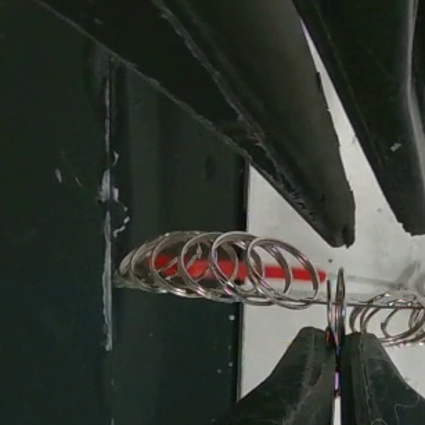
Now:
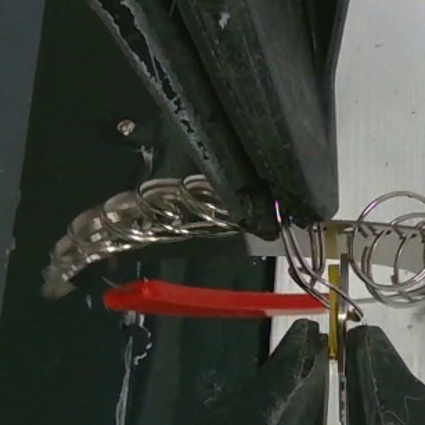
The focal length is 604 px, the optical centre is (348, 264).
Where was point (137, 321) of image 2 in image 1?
[112, 196]
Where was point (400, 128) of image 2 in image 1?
hidden
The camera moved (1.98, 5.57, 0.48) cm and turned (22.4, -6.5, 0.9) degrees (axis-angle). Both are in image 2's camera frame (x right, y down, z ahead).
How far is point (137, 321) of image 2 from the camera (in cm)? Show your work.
Same point in image 1: (112, 196)
Lens distortion: small
With the camera's turn undone = (112, 196) rotated by (-22.4, 6.5, -0.9) degrees = (183, 438)
Shift in y = 438 − 321 = 117 px
Pixels from centre = 438 − 264 = 174 px
Depth = (focal length × move down − pixels from centre × move ahead) ÷ shift = (604 × 5.57 − 174 × 0.48) ÷ 117 = (3364.28 − 83.52) ÷ 117 = 3280.76 ÷ 117 = 28.0 cm
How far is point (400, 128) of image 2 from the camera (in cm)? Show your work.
Same point in image 1: hidden, so can't triangulate
Estimated depth ≈ 27.7 cm
